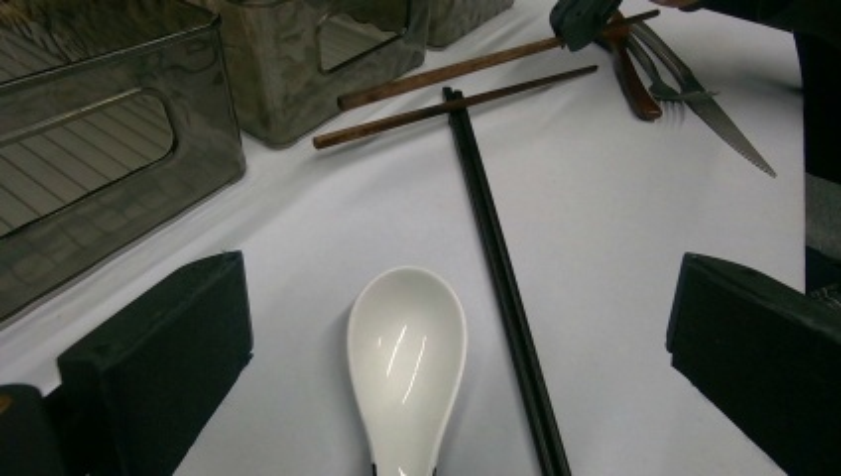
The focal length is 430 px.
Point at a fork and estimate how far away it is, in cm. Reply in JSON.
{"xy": [663, 94], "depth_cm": 32.4}
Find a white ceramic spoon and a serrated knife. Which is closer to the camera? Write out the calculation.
White ceramic spoon: pixel (407, 328), depth: about 15.5 cm
Serrated knife: pixel (705, 106), depth: about 32.0 cm
Comparison: 15.5 < 32.0
Answer: white ceramic spoon
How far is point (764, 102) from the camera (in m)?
0.337
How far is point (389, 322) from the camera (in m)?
0.155
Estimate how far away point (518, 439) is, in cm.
14.8
